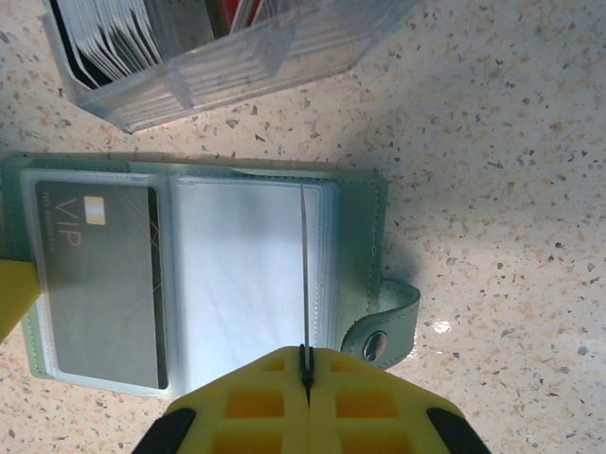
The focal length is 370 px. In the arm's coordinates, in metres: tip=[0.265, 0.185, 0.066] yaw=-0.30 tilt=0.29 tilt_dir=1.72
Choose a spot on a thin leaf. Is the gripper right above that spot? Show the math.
Thin leaf: pixel (305, 278)
Going straight down, the gripper lands at: (326, 291)
Offset right in the image ≈ -0.009 m
Offset up in the image ≈ 0.005 m
Image right, in the arm's axes = (cos(yaw), sin(yaw)) = (cos(-0.30), sin(-0.30)) = (0.955, -0.296)
Image up, in the arm's axes = (-sin(yaw), cos(yaw)) = (0.296, 0.955)
Move = offset right × image right + offset up × image up = -0.009 × (0.955, -0.296) + 0.005 × (0.296, 0.955) = (-0.007, 0.007) m
Goal = tip + move = (0.265, 0.185) + (-0.007, 0.007) = (0.258, 0.192) m
Distance to move = √((-0.007)² + 0.007²) = 0.010 m
Lined up (within 0.02 m)? 0.010 < 0.02, so yes
